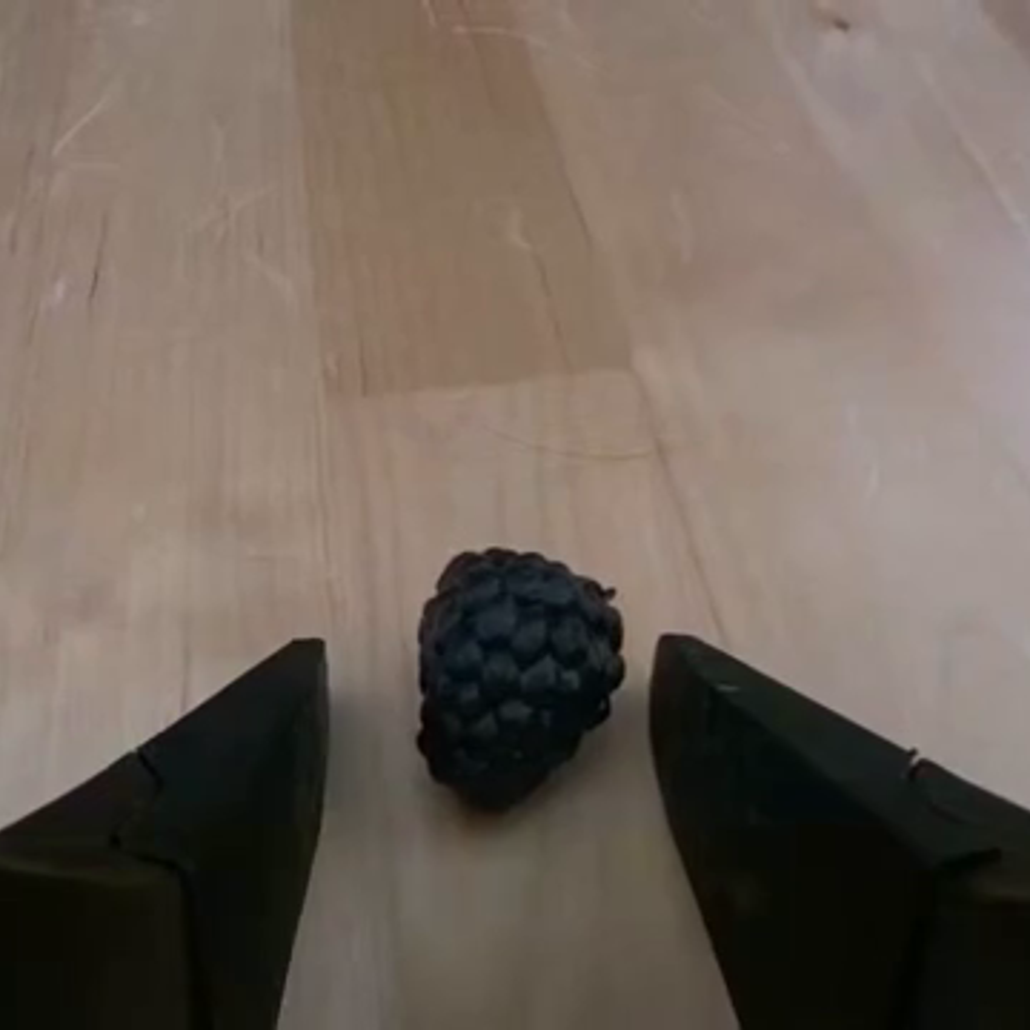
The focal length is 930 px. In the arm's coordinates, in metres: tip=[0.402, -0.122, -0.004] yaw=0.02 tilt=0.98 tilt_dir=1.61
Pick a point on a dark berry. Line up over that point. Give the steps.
Dark berry: at (519, 679)
Going straight down, the gripper lands at: (477, 685)
Gap right in the picture ≈ 0.003 m
Gap up in the picture ≈ -0.007 m
Picture right, in the arm's axes = (cos(yaw), sin(yaw)) = (cos(0.02), sin(0.02)) = (1.000, 0.020)
Picture up, in the arm's axes = (-sin(yaw), cos(yaw)) = (-0.020, 1.000)
Move = gap right × picture right + gap up × picture up = 0.003 × (1.000, 0.020) + (-0.007) × (-0.020, 1.000) = (0.003, -0.007) m
Target = tip + move = (0.402, -0.122) + (0.003, -0.007) = (0.405, -0.129) m
Distance to move = √(0.003² + (-0.007)²) = 0.008 m
Lined up already (within 0.02 m)? 0.008 < 0.02, so yes
